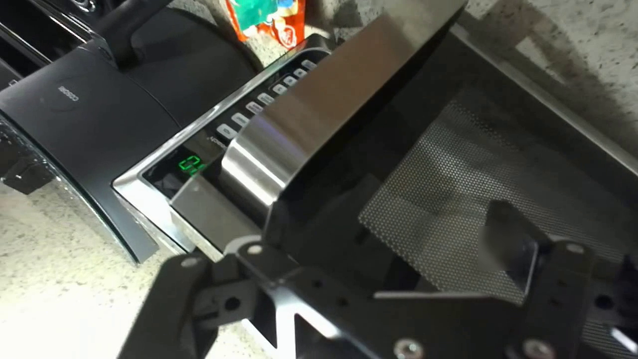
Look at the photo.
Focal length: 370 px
> Which one is deeper in the image, pixel (156, 189) or pixel (439, 310)?
(A) pixel (156, 189) (B) pixel (439, 310)
A
> how far pixel (280, 160) from pixel (439, 310)
(A) 165 mm (B) 275 mm (C) 99 mm (D) 60 mm
C
> For this photo, is pixel (183, 25) or pixel (280, 160) closer to the camera?
(A) pixel (183, 25) (B) pixel (280, 160)
B
> Could you estimate how far pixel (117, 330) is from the camera?
(A) 1092 mm (B) 549 mm
B
